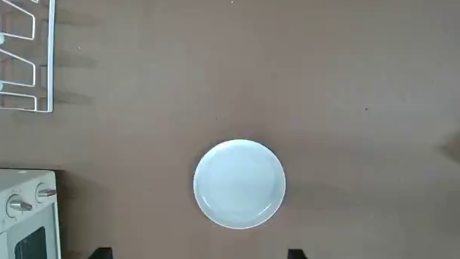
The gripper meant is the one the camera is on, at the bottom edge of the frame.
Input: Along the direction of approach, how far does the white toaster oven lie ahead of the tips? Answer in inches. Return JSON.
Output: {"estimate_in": 11.6}
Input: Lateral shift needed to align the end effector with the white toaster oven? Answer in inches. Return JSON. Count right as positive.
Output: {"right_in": -12.5}
